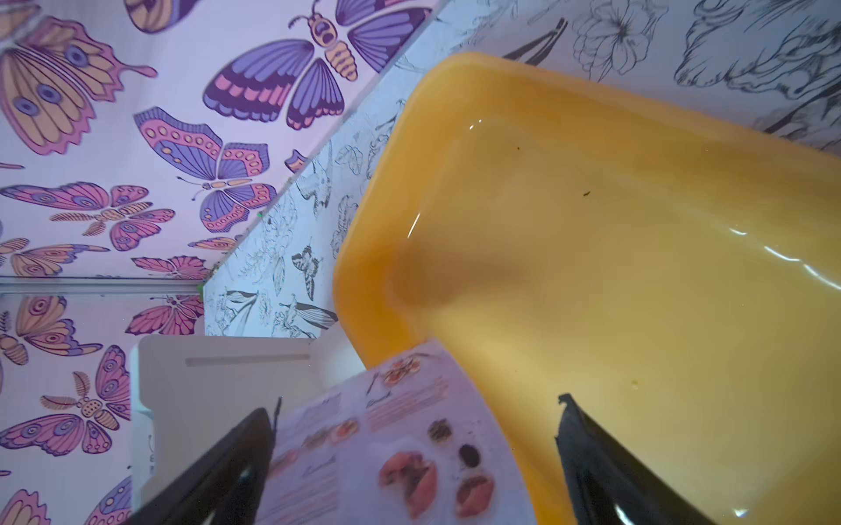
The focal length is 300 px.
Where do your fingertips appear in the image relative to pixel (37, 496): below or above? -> Above.
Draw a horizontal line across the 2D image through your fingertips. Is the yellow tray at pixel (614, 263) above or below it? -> Above.
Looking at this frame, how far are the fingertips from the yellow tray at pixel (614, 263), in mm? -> About 186 mm.
